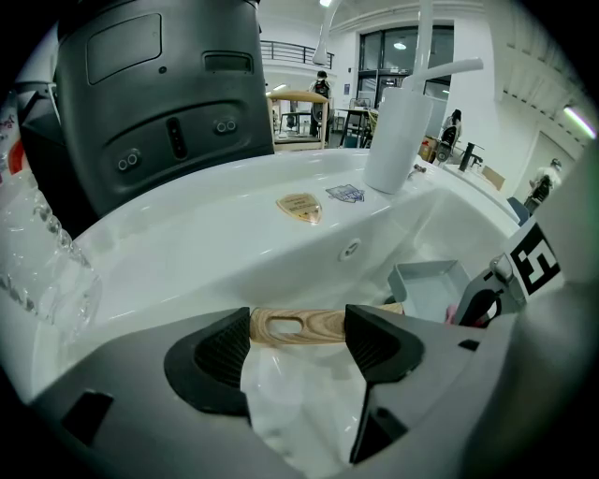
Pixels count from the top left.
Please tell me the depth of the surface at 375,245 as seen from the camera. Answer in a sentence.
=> The surface at 375,245 has a depth from the camera of 6.3 in.
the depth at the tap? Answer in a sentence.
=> Relative to the camera, the tap sits at a depth of 4.1 in.
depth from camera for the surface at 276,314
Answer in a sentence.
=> The surface at 276,314 is at a depth of 3.5 in.
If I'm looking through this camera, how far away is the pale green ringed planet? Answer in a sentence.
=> I don't see any pale green ringed planet in this image.
